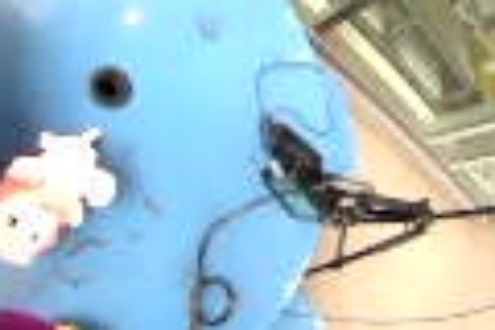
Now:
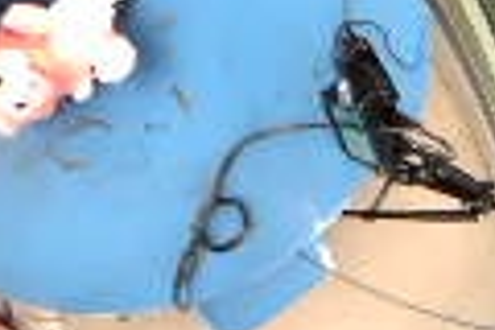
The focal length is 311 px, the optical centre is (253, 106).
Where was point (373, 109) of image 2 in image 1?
[302, 174]
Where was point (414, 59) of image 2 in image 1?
[326, 125]
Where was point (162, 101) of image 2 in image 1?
[140, 213]
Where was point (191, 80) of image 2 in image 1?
[158, 191]
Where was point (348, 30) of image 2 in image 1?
[267, 120]
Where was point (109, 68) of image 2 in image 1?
[96, 195]
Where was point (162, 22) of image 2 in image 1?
[128, 151]
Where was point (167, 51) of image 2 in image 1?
[135, 173]
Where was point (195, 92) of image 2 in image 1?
[163, 200]
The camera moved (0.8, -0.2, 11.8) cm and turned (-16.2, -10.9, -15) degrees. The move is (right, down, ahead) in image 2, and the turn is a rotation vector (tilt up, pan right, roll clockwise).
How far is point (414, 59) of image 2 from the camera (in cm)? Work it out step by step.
Match in image 1: (326, 125)
Lens distortion: too large to triangulate
Depth by eye ≈ 58.6 cm
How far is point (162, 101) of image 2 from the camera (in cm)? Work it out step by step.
Match in image 1: (140, 213)
Lens distortion: too large to triangulate
Depth by eye ≈ 38.9 cm
